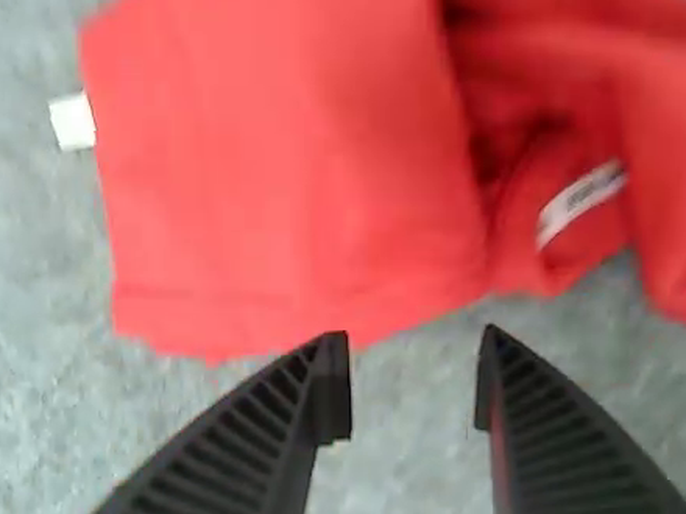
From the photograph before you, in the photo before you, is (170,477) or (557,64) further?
(557,64)

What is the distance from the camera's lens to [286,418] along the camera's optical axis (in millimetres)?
111

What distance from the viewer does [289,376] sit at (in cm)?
11.9

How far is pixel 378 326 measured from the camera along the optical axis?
0.228 metres

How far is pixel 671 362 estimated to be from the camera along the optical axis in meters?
0.240

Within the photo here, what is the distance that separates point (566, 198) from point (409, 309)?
6.6cm

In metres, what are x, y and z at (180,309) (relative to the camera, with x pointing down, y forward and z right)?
(0.018, 0.252, -0.057)

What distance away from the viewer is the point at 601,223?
0.768 feet

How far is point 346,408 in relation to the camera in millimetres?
124

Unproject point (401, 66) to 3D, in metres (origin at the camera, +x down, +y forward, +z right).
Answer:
(-0.053, 0.195, 0.016)

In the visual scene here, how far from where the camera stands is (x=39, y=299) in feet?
0.923

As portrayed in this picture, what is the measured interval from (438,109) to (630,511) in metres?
0.134

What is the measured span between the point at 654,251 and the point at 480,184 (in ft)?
0.195

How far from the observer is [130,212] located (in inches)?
9.79

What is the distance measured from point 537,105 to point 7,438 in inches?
9.37

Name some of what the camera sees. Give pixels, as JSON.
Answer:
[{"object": "red shirt", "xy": [286, 153]}]

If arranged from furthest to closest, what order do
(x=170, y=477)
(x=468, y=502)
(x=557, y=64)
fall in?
1. (x=468, y=502)
2. (x=557, y=64)
3. (x=170, y=477)

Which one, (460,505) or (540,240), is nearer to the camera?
(540,240)
